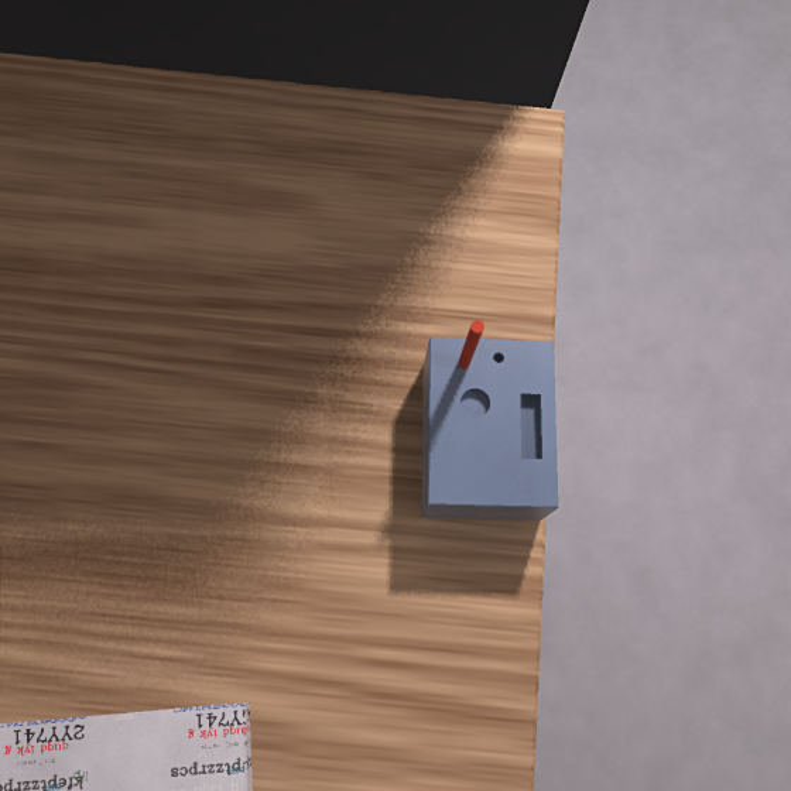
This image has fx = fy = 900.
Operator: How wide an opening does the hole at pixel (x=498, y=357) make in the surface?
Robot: 5 millimeters
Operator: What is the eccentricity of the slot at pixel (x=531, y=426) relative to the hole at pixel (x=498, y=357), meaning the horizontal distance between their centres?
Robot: 33 millimeters
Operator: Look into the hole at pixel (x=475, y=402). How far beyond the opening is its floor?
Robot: 5 millimeters
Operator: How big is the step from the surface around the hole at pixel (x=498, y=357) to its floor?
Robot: 5 millimeters
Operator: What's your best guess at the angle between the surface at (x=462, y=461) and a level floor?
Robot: 0°
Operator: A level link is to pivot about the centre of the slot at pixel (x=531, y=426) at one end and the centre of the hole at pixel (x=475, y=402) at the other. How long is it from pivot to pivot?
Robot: 26 millimeters
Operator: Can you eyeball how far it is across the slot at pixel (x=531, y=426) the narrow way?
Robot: 9 millimeters
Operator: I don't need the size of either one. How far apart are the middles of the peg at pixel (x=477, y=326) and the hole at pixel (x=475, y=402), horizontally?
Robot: 18 millimeters
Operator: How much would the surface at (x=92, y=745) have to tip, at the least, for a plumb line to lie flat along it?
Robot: 90°
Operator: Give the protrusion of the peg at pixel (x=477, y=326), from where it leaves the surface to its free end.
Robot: 47 millimeters
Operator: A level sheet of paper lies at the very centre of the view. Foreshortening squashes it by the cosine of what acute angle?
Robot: 16°
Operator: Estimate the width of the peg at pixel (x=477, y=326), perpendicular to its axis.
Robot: 5 millimeters
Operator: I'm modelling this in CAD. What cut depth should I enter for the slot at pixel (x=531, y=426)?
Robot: 6 millimeters
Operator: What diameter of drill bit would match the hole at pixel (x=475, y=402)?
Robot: 13 millimeters
